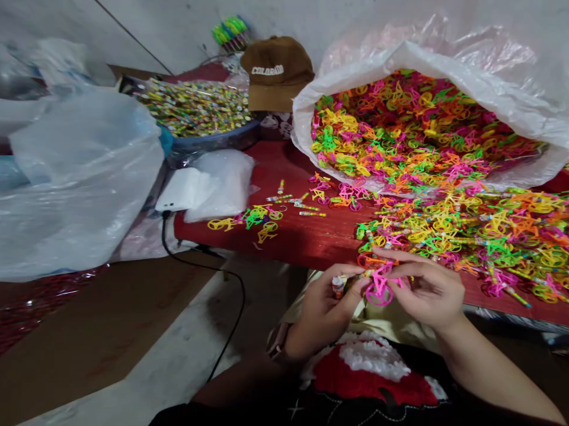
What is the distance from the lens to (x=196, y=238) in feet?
1.629

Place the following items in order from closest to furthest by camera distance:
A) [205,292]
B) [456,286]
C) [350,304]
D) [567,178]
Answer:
[456,286] → [350,304] → [567,178] → [205,292]

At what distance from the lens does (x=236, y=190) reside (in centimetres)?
50.6

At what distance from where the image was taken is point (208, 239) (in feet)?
1.609

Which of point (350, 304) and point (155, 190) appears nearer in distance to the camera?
point (350, 304)

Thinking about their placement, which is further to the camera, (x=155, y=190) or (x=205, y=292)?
(x=205, y=292)

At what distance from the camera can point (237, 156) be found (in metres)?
0.572

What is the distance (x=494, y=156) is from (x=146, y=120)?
2.713ft

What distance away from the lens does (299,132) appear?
0.434m

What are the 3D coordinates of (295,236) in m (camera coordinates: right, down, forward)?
(0.028, 0.069, 0.429)

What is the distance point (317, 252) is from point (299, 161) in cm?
37.3

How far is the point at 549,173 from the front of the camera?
0.232 meters

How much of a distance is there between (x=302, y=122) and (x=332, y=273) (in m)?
0.417

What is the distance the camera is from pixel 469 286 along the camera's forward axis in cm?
27.5

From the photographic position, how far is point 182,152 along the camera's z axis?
62.9 cm

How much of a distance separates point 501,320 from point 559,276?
2.358 ft

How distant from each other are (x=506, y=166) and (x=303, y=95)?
540 mm

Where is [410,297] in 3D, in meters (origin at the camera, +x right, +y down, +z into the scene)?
(0.138, 0.128, 0.176)

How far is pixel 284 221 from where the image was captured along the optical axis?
0.459m

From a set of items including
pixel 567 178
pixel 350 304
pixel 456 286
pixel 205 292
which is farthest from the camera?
pixel 205 292

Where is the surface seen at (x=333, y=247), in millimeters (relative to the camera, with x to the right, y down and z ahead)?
(105, 100, 393)

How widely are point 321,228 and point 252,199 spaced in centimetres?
20.1

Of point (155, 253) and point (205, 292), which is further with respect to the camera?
point (205, 292)
